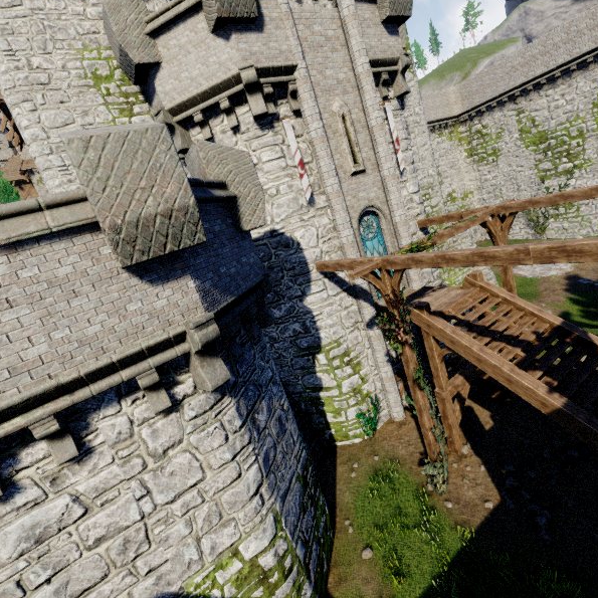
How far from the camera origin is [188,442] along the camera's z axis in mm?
6290

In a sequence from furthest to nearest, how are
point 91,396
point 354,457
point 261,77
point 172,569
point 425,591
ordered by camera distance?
point 354,457 → point 261,77 → point 425,591 → point 172,569 → point 91,396

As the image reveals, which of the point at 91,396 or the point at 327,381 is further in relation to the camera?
the point at 327,381

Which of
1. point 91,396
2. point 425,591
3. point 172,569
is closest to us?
point 91,396

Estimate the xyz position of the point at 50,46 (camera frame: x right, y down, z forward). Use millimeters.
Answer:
(-8285, -8432, 10700)

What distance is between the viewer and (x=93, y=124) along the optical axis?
11398mm

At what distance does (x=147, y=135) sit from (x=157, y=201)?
3.09 feet

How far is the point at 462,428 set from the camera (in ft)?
40.7

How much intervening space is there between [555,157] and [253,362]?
33029mm

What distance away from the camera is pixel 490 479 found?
10240 mm

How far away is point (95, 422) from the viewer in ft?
18.2

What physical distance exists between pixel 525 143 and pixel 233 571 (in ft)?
120

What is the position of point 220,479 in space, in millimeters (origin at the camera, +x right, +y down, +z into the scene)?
(-1595, 3674, 6639)

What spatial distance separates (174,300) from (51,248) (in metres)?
1.85

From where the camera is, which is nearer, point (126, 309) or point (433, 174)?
point (126, 309)

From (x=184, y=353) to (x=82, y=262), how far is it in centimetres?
213

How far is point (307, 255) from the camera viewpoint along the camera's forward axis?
12.0 metres

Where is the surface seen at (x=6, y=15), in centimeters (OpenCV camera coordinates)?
(-925, -898, 1014)

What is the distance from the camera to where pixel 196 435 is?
20.8ft

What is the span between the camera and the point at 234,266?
7.29m

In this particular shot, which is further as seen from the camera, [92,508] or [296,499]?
[296,499]

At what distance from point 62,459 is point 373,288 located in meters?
11.0

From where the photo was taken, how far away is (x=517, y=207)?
10.8 metres
